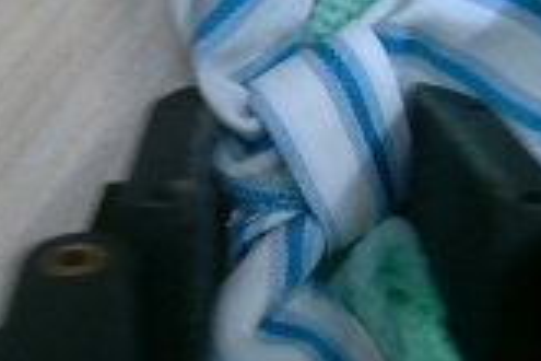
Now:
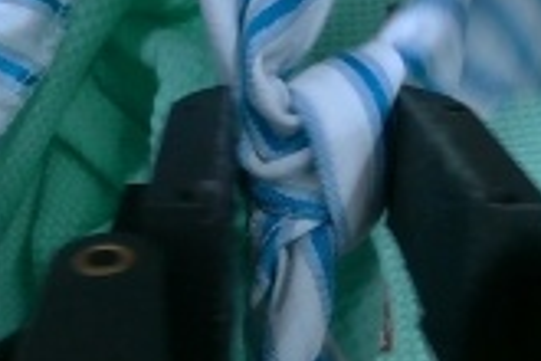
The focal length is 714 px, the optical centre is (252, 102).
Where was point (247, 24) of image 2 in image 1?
moved
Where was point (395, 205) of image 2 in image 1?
on the gripper
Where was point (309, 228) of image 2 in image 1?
moved
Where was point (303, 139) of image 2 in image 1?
moved
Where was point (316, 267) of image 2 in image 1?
moved
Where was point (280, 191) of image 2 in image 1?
moved
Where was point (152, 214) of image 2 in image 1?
on the gripper
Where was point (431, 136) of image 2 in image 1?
on the gripper
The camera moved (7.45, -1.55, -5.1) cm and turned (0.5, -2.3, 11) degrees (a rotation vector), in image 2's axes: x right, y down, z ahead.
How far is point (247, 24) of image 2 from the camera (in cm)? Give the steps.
In image 1: it moved, so can't triangulate
Depth ~ 9.0 cm
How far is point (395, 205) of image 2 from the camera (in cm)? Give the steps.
In image 1: it moves with the camera, so can't triangulate
Depth ~ 9.1 cm
